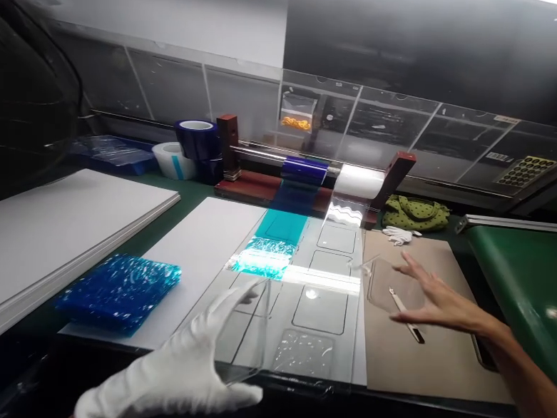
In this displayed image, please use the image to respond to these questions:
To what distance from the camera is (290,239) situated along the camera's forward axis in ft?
2.204

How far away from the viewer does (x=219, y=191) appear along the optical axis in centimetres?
78.8

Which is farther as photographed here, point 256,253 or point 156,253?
point 156,253

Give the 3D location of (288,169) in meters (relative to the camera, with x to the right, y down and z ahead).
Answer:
(0.034, -0.160, 0.667)

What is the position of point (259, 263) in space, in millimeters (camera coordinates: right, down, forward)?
(-42, 188, 612)

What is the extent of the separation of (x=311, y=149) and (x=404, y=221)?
0.465m

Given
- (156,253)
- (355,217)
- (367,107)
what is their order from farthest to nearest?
(156,253) > (355,217) > (367,107)

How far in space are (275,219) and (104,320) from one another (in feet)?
1.400

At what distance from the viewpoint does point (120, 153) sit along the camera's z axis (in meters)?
0.888

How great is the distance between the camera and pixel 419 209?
2.444ft

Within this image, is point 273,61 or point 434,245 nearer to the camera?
point 273,61

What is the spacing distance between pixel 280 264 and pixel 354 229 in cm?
28.4

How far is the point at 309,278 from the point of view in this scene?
57.9 cm

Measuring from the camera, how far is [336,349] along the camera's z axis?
46.0 centimetres

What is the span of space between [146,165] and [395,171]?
0.879 metres

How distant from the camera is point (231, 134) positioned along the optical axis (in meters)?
0.656

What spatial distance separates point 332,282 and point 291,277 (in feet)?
0.342

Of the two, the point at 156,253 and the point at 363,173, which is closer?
the point at 363,173

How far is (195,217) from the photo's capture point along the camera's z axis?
5.433 ft

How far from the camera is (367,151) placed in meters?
0.761

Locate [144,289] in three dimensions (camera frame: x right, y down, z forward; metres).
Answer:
(-0.245, 0.200, 0.496)

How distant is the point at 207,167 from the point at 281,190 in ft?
1.011

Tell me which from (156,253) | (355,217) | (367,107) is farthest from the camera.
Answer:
(156,253)
